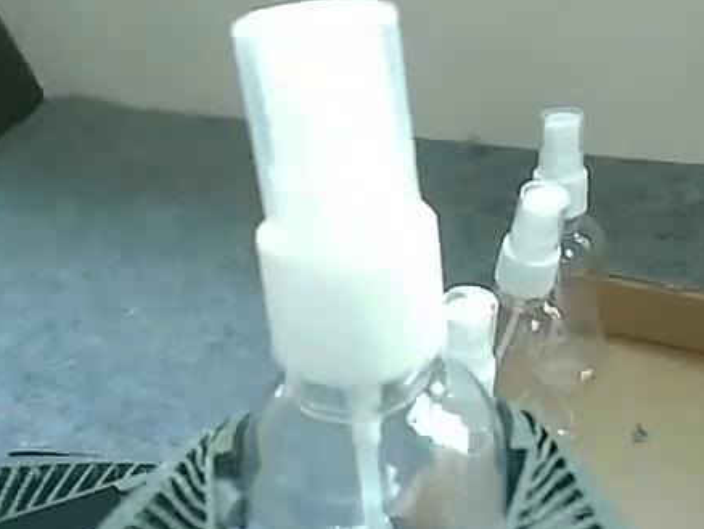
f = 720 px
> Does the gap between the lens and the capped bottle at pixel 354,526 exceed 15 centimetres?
no
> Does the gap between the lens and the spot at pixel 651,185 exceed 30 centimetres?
yes
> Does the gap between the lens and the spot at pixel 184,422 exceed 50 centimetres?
no
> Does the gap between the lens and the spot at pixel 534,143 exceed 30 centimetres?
yes
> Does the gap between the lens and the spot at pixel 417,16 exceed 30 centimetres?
yes
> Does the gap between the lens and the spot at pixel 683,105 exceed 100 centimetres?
no
